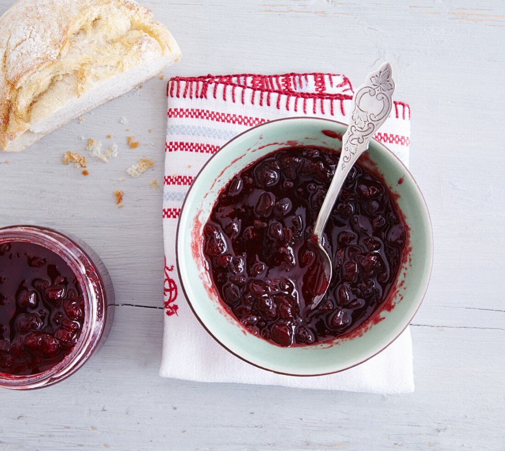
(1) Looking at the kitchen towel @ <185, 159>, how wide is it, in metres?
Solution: ~0.160 m
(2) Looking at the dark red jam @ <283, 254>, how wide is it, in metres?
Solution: ~0.115 m
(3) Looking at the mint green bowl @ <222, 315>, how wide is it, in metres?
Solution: ~0.144 m
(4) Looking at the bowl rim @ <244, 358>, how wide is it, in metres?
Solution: ~0.143 m
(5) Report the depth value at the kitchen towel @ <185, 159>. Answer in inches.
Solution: ~18.1 in
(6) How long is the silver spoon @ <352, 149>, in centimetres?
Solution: ~13.8 cm
